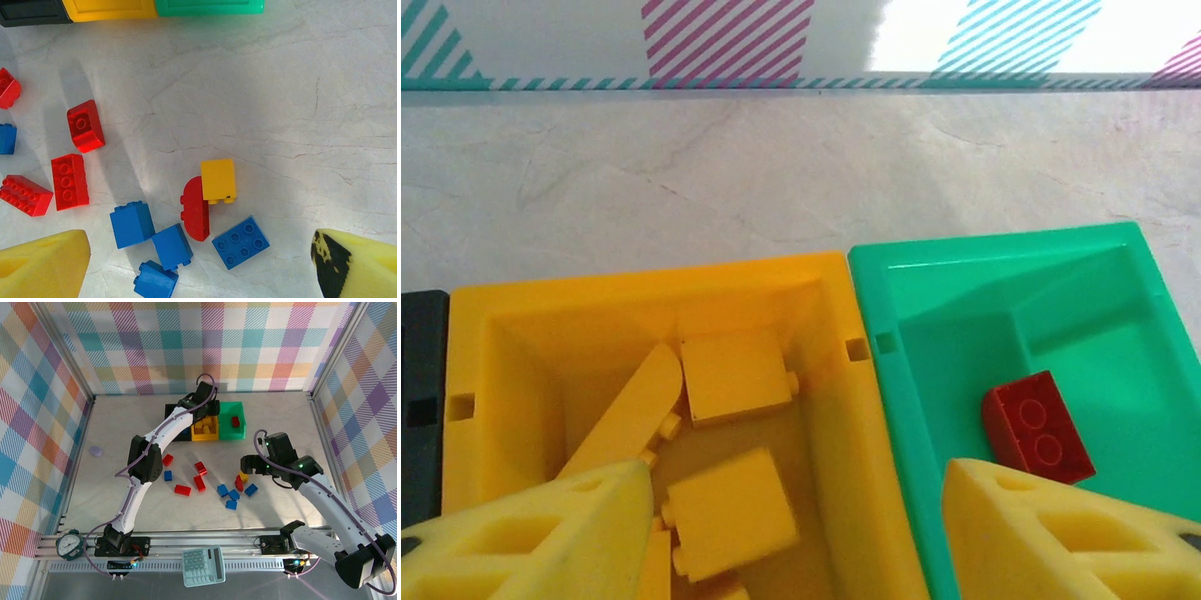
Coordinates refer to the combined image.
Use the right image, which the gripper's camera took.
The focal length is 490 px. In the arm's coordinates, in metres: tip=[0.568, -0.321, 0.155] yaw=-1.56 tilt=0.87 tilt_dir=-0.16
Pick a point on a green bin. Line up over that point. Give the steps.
Green bin: pixel (988, 257)
Spot straight below the gripper: (746, 496)
Offset right in the picture ≈ 0.078 m
Offset up in the picture ≈ 0.078 m
Picture right, in the arm's axes = (cos(yaw), sin(yaw)) = (cos(-1.56), sin(-1.56)) = (0.011, -1.000)
Picture up, in the arm's axes = (-sin(yaw), cos(yaw)) = (1.000, 0.011)
Move = offset right × picture right + offset up × picture up = 0.078 × (0.011, -1.000) + 0.078 × (1.000, 0.011) = (0.079, -0.077) m
Goal = tip + move = (0.568, -0.321) + (0.079, -0.077) = (0.647, -0.398) m
Distance to move = √(0.079² + (-0.077)²) = 0.110 m
Lined up already (within 0.02 m)? 0.110 ≥ 0.02, so no
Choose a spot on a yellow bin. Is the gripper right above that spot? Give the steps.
Yellow bin: pixel (651, 282)
Spot straight below the gripper: (746, 496)
Offset right in the picture ≈ -0.036 m
Offset up in the picture ≈ 0.060 m
Picture right, in the arm's axes = (cos(yaw), sin(yaw)) = (cos(-1.56), sin(-1.56)) = (0.011, -1.000)
Picture up, in the arm's axes = (-sin(yaw), cos(yaw)) = (1.000, 0.011)
Move = offset right × picture right + offset up × picture up = -0.036 × (0.011, -1.000) + 0.060 × (1.000, 0.011) = (0.060, 0.037) m
Goal = tip + move = (0.568, -0.321) + (0.060, 0.037) = (0.628, -0.284) m
Distance to move = √(0.060² + 0.037²) = 0.070 m
Lined up (within 0.02 m)? 0.070 ≥ 0.02, so no
